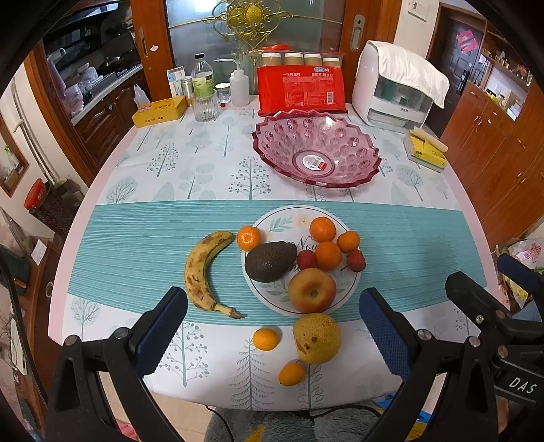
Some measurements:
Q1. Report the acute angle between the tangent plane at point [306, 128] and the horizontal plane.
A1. ~42°

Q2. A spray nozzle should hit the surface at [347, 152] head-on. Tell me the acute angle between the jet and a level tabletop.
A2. ~52°

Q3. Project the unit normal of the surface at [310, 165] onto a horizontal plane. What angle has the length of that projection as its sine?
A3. ~1°

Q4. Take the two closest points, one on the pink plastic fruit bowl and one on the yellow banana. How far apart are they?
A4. ~138 mm

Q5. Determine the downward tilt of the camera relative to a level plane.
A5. ~57°

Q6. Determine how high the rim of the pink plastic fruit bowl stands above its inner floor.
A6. ~67 mm

